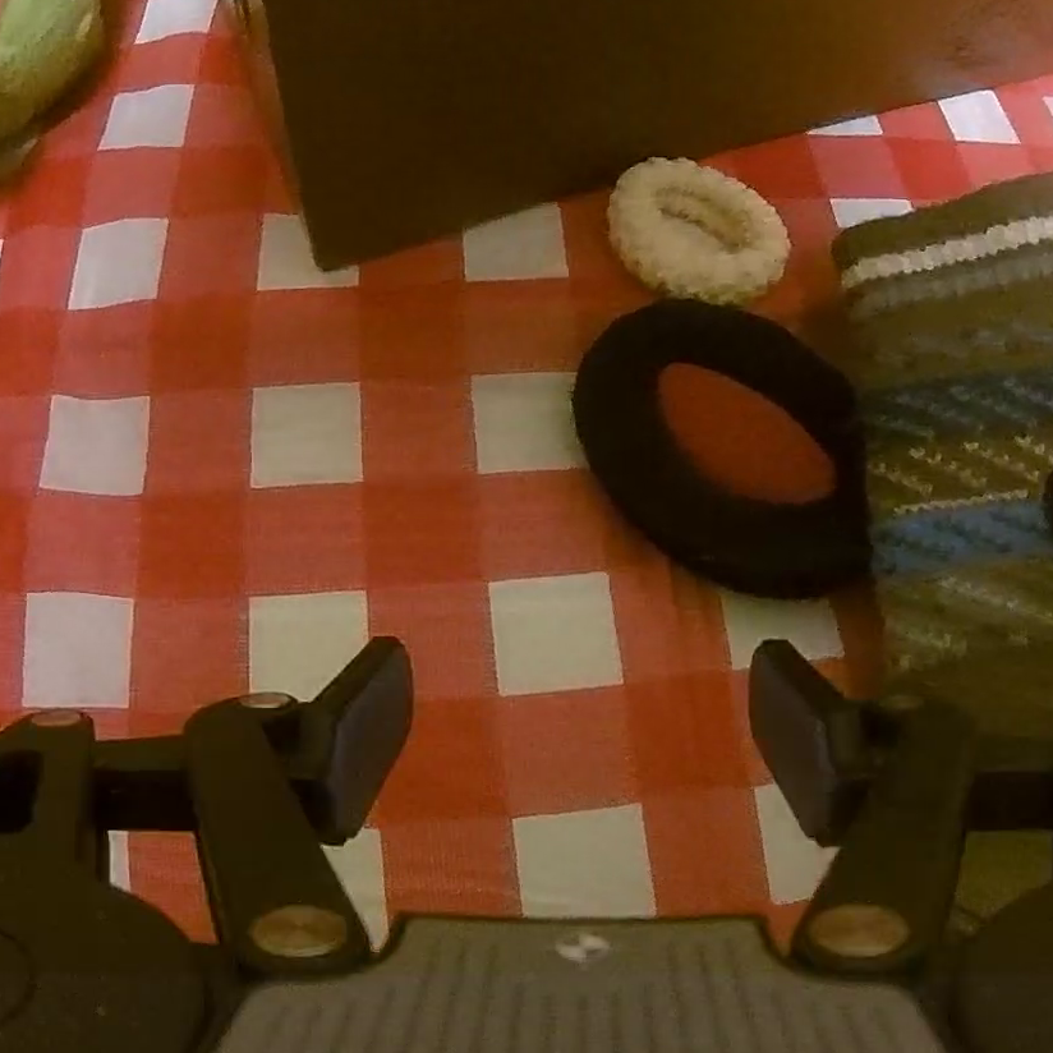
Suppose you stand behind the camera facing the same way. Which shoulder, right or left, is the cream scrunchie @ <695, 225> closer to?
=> right
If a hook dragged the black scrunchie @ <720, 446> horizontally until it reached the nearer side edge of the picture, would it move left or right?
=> right
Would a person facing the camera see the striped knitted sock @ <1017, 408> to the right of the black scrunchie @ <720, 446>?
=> no
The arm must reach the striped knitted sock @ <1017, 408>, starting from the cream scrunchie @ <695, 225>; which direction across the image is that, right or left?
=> right
